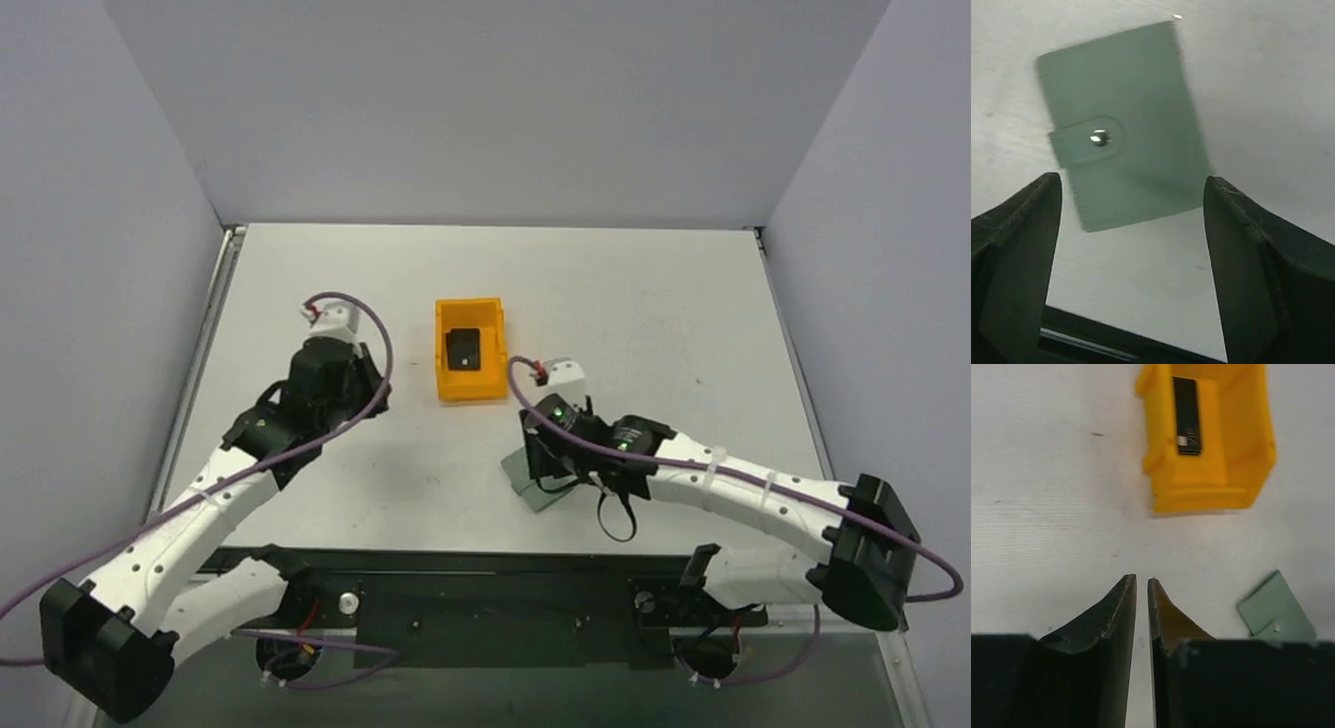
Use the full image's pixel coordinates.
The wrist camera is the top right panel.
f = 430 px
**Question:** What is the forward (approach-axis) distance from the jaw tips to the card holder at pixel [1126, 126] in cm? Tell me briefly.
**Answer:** 7.9 centimeters.

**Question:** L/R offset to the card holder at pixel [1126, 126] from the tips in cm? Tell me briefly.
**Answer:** For the card holder at pixel [1126, 126]: 0.5 centimeters to the left.

